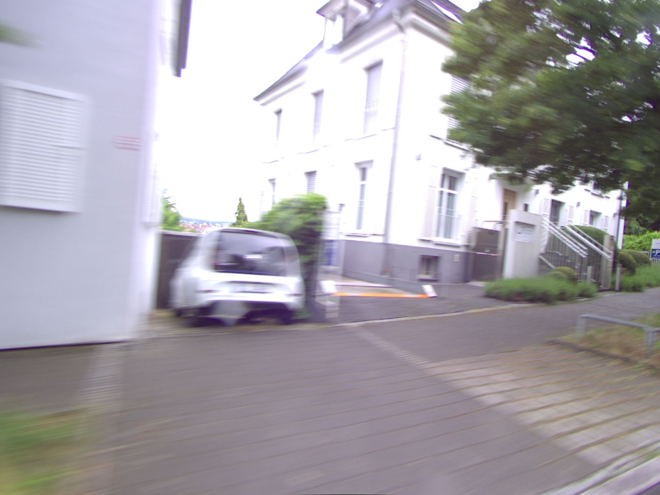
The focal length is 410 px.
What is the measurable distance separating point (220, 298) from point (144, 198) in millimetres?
1677

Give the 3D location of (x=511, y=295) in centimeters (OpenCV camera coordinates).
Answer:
(421, 108, 922)

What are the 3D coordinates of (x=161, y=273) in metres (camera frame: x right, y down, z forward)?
(-4.78, 0.70, 11.77)

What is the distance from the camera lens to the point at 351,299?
7.51 metres

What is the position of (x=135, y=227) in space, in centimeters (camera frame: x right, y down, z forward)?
(-232, -22, 498)

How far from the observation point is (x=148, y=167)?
5797 mm

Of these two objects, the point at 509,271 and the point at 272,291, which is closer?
the point at 272,291

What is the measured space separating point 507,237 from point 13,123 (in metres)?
11.5

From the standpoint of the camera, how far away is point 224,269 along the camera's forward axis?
232 inches

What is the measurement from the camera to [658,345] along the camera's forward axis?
4.92 meters

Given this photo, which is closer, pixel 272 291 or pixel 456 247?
pixel 272 291

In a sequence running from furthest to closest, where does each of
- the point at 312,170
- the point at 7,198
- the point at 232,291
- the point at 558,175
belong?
the point at 312,170, the point at 558,175, the point at 232,291, the point at 7,198

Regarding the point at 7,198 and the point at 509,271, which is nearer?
the point at 7,198

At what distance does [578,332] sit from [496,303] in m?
2.59

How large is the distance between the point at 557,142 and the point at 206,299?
5234 mm

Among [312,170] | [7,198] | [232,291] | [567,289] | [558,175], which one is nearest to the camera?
[7,198]

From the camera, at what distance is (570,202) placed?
16852 millimetres

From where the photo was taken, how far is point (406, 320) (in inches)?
262

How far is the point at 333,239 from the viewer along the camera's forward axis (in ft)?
22.0

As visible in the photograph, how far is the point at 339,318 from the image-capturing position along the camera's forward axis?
21.5 feet

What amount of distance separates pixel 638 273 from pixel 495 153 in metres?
10.5

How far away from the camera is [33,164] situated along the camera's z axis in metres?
4.55

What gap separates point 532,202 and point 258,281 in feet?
42.8
